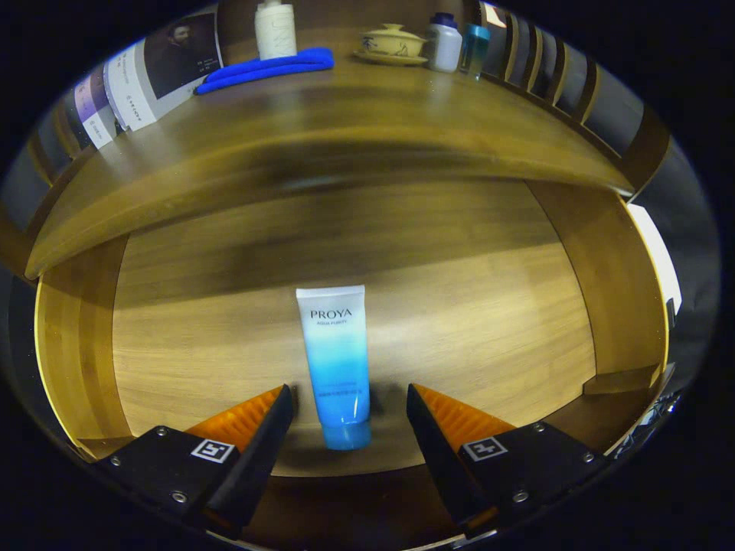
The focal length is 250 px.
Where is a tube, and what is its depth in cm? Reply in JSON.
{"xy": [331, 304], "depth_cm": 17.0}
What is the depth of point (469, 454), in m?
0.059
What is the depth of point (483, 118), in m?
0.100
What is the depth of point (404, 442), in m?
0.142
